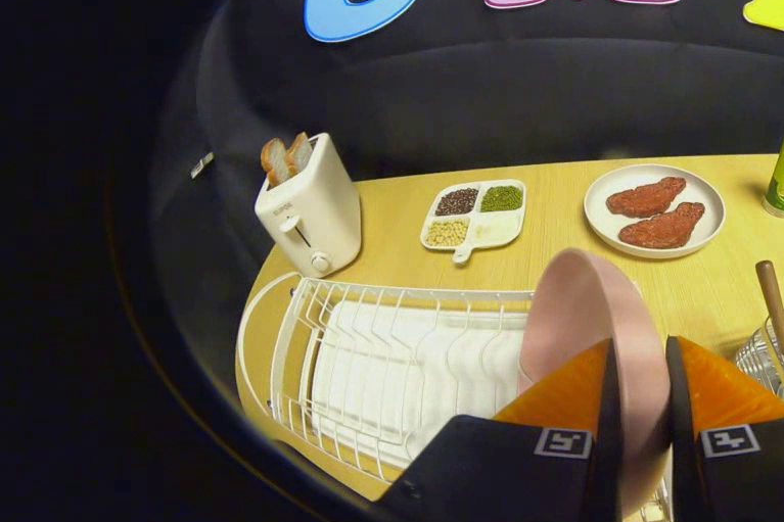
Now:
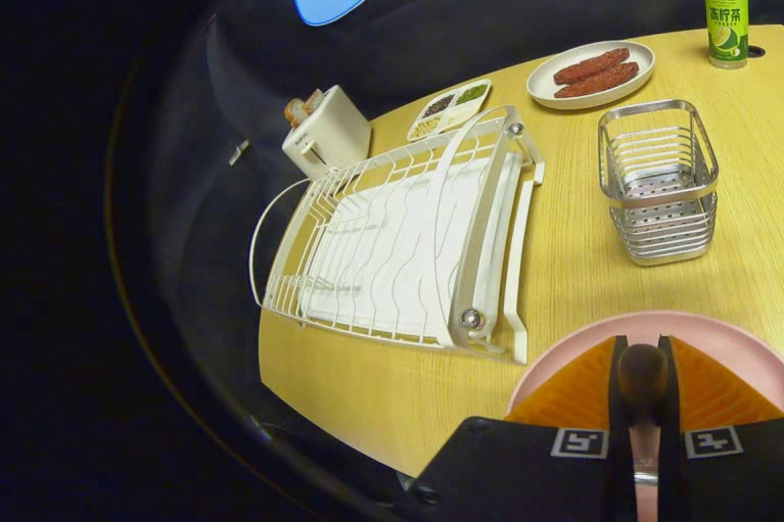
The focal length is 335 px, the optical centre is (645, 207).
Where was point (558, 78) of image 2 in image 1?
[614, 206]
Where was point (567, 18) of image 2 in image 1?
[608, 118]
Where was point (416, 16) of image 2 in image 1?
[438, 70]
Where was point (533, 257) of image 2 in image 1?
hidden
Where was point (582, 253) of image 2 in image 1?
hidden
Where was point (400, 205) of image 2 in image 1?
[431, 340]
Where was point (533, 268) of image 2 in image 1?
hidden
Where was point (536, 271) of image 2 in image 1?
hidden
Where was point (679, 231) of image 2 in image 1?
out of view
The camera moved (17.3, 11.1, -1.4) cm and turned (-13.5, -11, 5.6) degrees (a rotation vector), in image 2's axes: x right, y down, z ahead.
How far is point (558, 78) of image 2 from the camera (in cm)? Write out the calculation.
Match in image 1: (614, 206)
Lens distortion: too large to triangulate
Depth by eye ≈ 45.3 cm
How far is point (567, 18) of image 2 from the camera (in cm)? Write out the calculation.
Match in image 1: (608, 118)
Lens distortion: too large to triangulate
Depth by eye ≈ 56.0 cm
